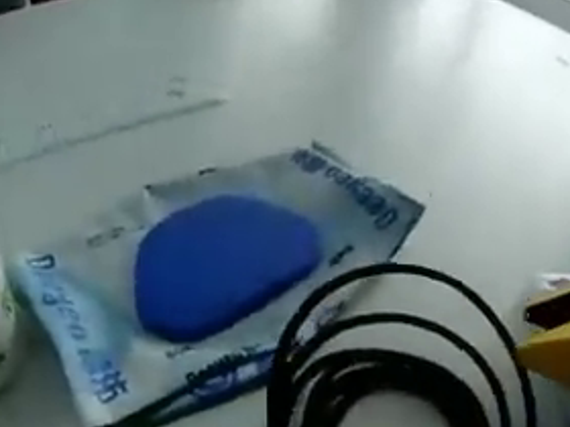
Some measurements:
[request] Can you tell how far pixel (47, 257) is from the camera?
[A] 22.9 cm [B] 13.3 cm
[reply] A
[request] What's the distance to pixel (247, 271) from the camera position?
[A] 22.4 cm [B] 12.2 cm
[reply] A
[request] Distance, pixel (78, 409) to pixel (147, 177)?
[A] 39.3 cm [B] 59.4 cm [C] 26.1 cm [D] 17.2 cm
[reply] D
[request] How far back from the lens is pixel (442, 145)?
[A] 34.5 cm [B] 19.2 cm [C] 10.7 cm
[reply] A
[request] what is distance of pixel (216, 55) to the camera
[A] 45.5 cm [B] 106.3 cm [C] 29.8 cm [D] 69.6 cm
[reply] A
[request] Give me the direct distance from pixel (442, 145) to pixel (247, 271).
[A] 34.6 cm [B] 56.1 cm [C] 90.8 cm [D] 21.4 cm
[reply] D
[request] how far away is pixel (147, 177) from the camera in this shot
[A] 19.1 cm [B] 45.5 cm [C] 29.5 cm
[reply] C
